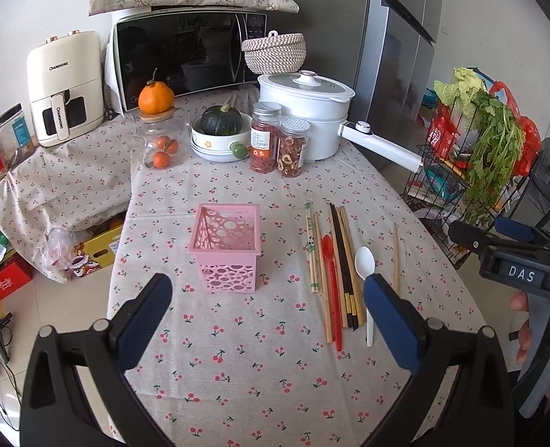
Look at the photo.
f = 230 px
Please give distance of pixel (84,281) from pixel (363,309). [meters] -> 0.797 meters or so.
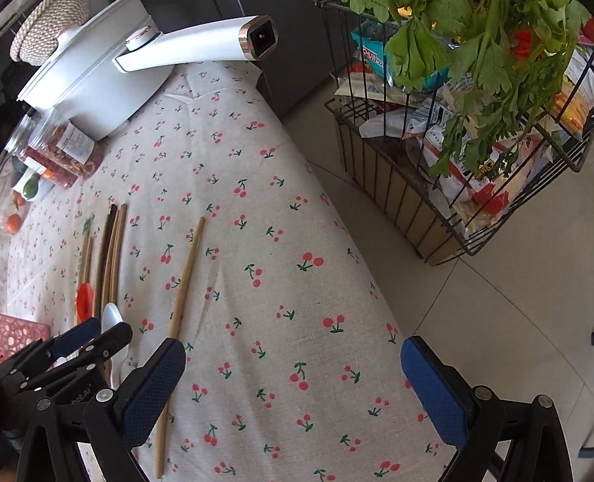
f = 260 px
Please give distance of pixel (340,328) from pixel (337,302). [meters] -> 0.017 meters or so.
